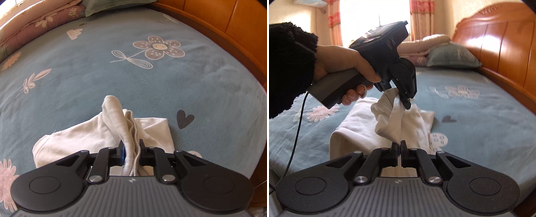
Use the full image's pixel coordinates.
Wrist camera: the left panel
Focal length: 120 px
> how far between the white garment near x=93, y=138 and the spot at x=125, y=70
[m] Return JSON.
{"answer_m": 0.181}
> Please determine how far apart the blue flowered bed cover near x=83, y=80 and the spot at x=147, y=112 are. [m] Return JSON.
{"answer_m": 0.167}
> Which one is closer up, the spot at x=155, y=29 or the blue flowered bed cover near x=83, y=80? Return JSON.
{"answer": "blue flowered bed cover near x=83, y=80"}
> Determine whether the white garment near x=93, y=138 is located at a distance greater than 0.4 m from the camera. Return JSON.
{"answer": false}
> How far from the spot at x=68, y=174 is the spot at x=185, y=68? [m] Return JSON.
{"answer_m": 0.330}
